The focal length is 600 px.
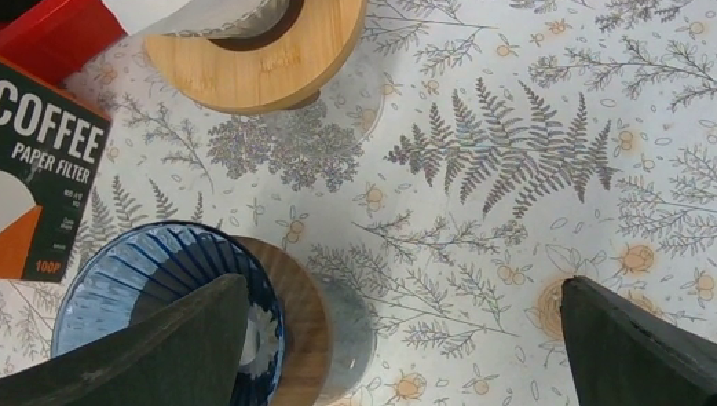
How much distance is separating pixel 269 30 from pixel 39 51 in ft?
0.779

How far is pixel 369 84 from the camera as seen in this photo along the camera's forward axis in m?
0.444

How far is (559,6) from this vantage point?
0.423 metres

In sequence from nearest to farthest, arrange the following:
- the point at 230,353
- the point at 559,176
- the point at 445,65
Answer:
the point at 230,353, the point at 559,176, the point at 445,65

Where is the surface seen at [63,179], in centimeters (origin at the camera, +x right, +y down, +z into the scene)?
(-21.1, -1.7, 44.5)

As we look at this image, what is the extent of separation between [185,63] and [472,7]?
0.227 metres

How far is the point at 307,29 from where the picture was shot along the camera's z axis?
29.9cm

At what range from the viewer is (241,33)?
0.294 meters

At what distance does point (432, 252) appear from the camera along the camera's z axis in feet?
1.340

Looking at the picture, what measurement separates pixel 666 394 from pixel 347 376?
1.104 feet

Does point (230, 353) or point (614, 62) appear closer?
point (230, 353)

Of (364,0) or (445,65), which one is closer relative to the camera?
(364,0)

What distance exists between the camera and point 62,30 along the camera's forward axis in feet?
1.463

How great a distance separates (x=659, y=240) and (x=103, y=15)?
0.429m

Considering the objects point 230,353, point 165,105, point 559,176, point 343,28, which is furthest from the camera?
point 165,105

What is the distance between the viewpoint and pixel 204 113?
0.469 meters

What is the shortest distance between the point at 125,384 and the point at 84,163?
0.413 meters

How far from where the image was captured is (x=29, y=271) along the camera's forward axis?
433 millimetres

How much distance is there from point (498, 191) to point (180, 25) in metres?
0.244

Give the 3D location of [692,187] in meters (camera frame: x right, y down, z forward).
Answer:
(0.222, -0.010, 0.378)

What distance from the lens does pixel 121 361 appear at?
9.2cm

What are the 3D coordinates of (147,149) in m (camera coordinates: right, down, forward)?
(-0.161, -0.041, 0.474)

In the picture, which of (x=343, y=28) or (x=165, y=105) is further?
(x=165, y=105)
